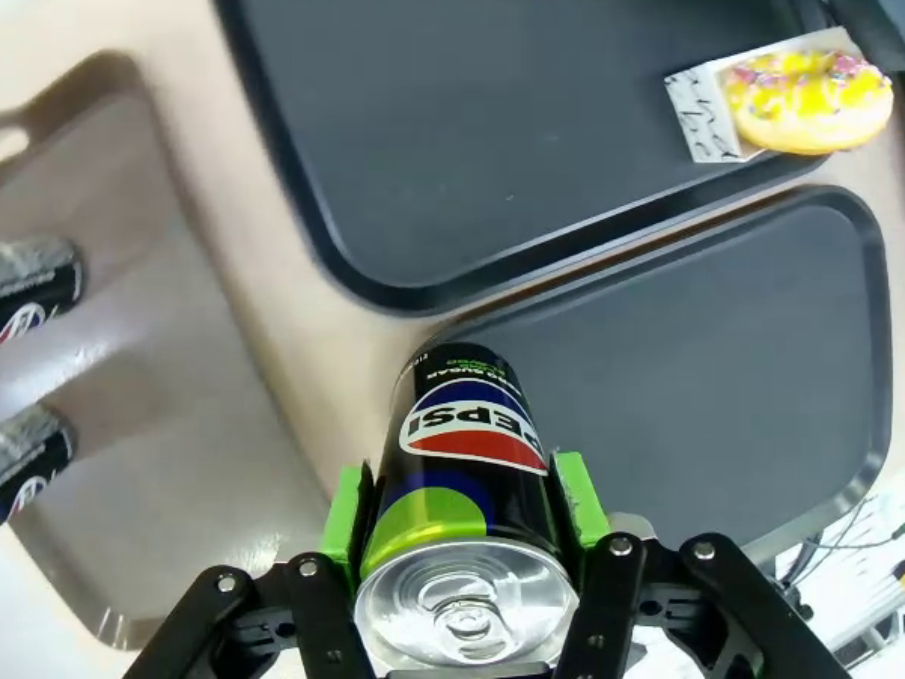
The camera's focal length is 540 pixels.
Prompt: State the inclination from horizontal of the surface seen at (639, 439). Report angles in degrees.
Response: ~0°.

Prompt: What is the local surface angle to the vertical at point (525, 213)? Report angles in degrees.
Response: ~90°.

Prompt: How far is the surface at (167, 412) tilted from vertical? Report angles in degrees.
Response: ~90°.

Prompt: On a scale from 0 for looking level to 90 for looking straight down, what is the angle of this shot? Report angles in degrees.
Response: ~72°.

